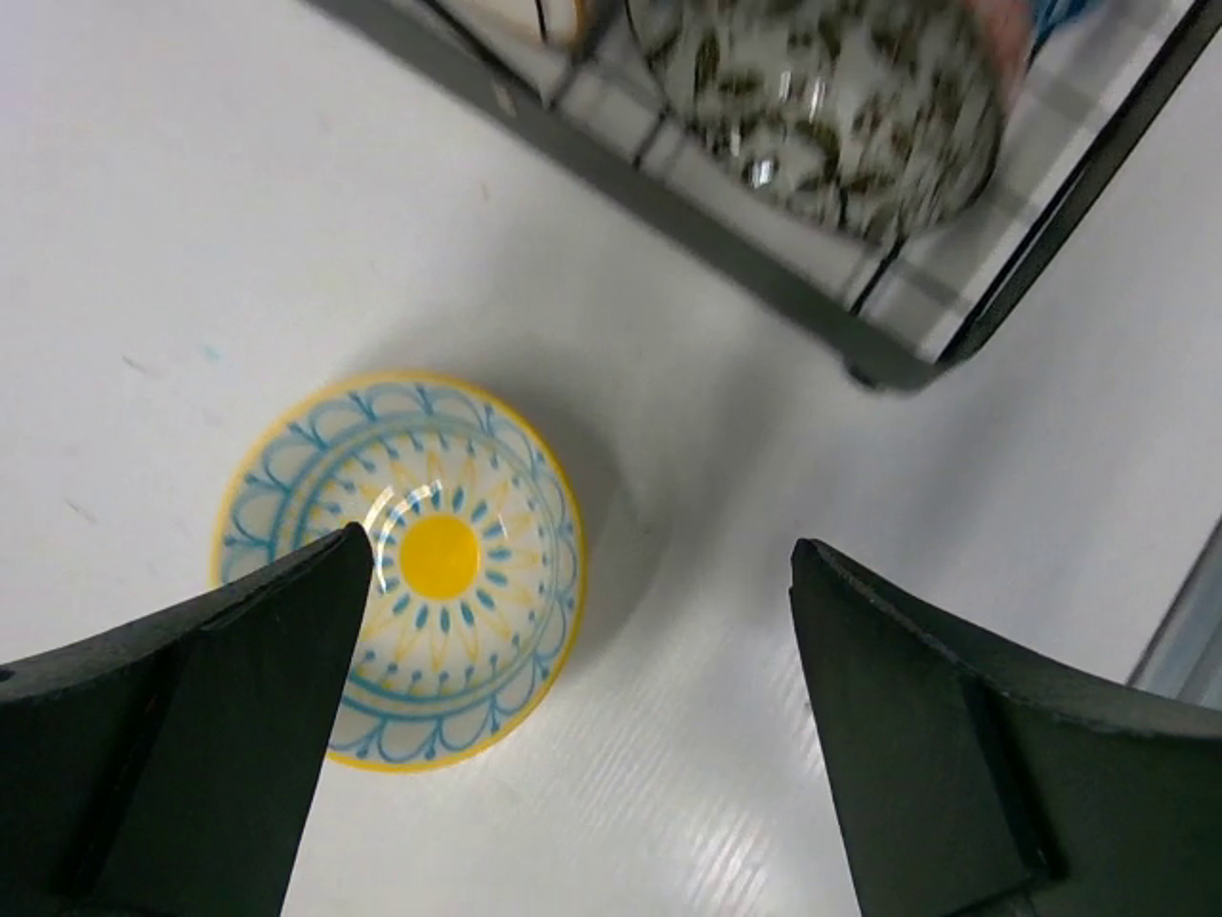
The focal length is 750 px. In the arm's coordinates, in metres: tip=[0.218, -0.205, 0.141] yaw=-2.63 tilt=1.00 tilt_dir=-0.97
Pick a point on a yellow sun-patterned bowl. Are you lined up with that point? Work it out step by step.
Yellow sun-patterned bowl: pixel (464, 505)
Going straight down, the gripper lands at: (644, 550)
Error right in the image ≈ -0.066 m
Error up in the image ≈ 0.015 m
Image right, in the arm's axes = (cos(yaw), sin(yaw)) = (cos(-2.63), sin(-2.63)) = (-0.872, -0.490)
Image up, in the arm's axes = (-sin(yaw), cos(yaw)) = (0.490, -0.872)
Move = error right · image right + error up · image up = -0.066 · (-0.872, -0.490) + 0.015 · (0.490, -0.872) = (0.065, 0.019) m
Target = tip + move = (0.218, -0.205) + (0.065, 0.019) = (0.283, -0.186) m
Distance to move = √(0.065² + 0.019²) = 0.068 m
Lined up (within 0.02 m)? 0.068 ≥ 0.02, so no
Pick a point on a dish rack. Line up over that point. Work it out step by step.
Dish rack: pixel (909, 310)
Going straight down, the gripper lands at: (644, 550)
Error right in the image ≈ 0.092 m
Error up in the image ≈ 0.082 m
Image right, in the arm's axes = (cos(yaw), sin(yaw)) = (cos(-2.63), sin(-2.63)) = (-0.872, -0.490)
Image up, in the arm's axes = (-sin(yaw), cos(yaw)) = (0.490, -0.872)
Move = error right · image right + error up · image up = 0.092 · (-0.872, -0.490) + 0.082 · (0.490, -0.872) = (-0.040, -0.117) m
Target = tip + move = (0.218, -0.205) + (-0.040, -0.117) = (0.178, -0.322) m
Distance to move = √((-0.040)² + (-0.117)²) = 0.124 m
Lined up to begin with (within 0.02 m)? 0.124 ≥ 0.02, so no
